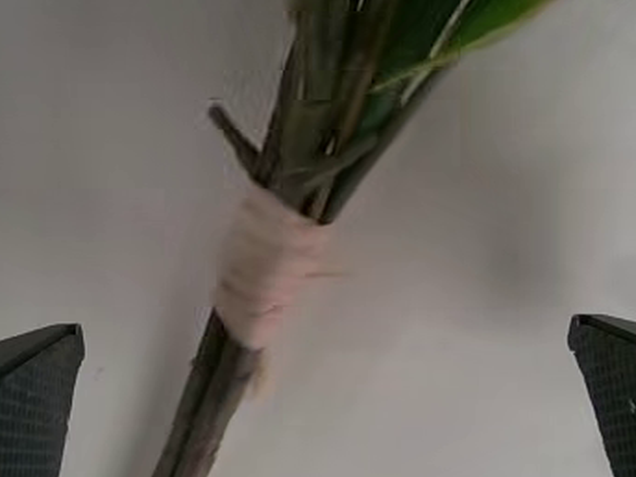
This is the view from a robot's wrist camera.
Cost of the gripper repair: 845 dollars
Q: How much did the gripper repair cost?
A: The gripper repair cost 845 dollars.
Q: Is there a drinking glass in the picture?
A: No, there is no drinking glass in view.
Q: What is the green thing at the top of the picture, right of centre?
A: A green leaf
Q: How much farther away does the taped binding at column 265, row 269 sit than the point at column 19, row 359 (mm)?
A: The extra depth of the taped binding at column 265, row 269 over the point at column 19, row 359 is 23 millimeters.
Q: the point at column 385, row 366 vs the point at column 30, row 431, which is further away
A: Of the point at column 385, row 366 and the point at column 30, row 431, the more remote from the camera is the point at column 385, row 366.
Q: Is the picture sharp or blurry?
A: The picture is rather soft and blurry.
